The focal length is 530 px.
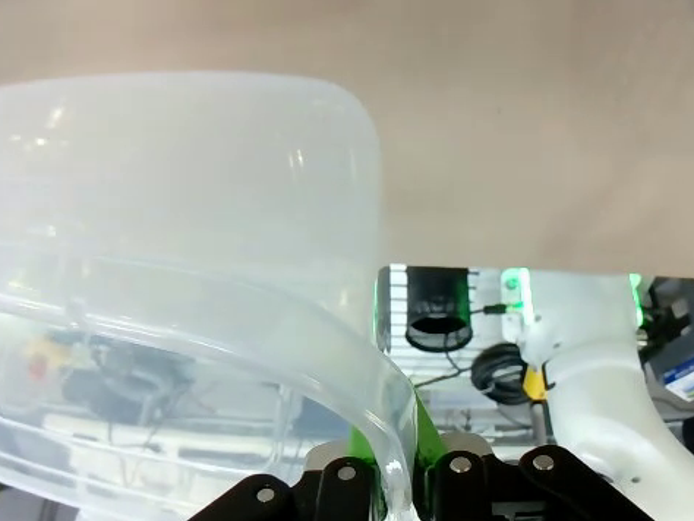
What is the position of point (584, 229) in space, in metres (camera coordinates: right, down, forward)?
(0.189, -0.027, 0.396)

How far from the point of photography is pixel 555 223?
0.396 metres

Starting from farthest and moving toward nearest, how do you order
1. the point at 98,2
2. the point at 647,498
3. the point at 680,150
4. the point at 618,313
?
1. the point at 618,313
2. the point at 647,498
3. the point at 680,150
4. the point at 98,2

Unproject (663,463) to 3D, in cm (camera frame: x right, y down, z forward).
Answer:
(29.2, 18.5, 40.5)

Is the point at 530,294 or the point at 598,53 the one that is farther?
the point at 530,294

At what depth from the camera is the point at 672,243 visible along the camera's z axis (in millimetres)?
398

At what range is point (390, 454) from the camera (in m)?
0.113

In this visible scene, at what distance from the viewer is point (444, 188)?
381 mm

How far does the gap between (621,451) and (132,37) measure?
52.5 centimetres

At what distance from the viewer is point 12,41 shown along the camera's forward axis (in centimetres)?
30.0

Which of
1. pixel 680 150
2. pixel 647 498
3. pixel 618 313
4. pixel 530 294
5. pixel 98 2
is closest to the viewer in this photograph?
pixel 98 2

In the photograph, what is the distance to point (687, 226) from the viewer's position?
379 mm

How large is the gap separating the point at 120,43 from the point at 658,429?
1.807 ft

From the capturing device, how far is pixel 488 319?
67.0 cm

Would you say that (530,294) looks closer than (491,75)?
No

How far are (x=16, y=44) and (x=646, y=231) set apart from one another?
1.649 feet

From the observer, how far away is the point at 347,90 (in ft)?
1.067

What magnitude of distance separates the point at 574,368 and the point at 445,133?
0.293m

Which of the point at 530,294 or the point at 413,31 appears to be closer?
the point at 413,31

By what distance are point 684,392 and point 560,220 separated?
4.644 ft

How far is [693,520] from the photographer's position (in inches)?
14.30

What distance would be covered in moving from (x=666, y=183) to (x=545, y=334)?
244 mm

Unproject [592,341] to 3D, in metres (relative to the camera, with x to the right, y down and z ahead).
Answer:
(0.251, 0.082, 0.502)
